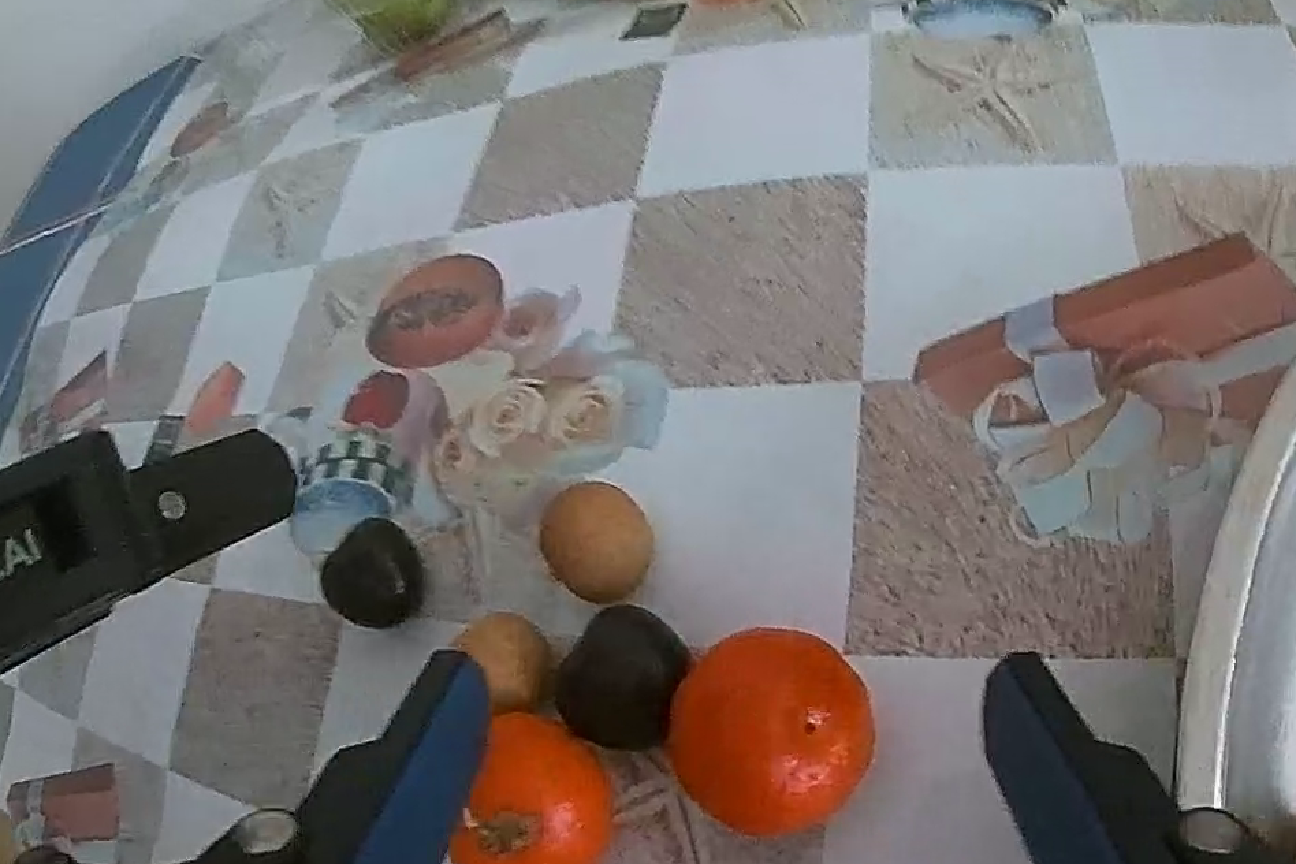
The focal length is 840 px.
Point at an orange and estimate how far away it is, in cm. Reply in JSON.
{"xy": [774, 732], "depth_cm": 13.1}
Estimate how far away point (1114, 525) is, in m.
0.155
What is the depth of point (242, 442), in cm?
14.1
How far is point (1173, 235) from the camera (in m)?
0.176
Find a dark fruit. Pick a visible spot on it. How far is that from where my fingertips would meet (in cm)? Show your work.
Where the fingertips would meet: at (735, 678), depth ≈ 12.9 cm
Dark fruit: at (614, 688), depth ≈ 15.2 cm
Ahead = object depth − fingertip depth = 15.2 − 12.9 = 2.3 cm
Right of the fingertips ≈ -2.2 cm
Down from the fingertips ≈ 0.9 cm
Total distance = √(ahead² + right² + down²) = √(2.3² + (-2.2)² + 0.9²) = 3.3 cm
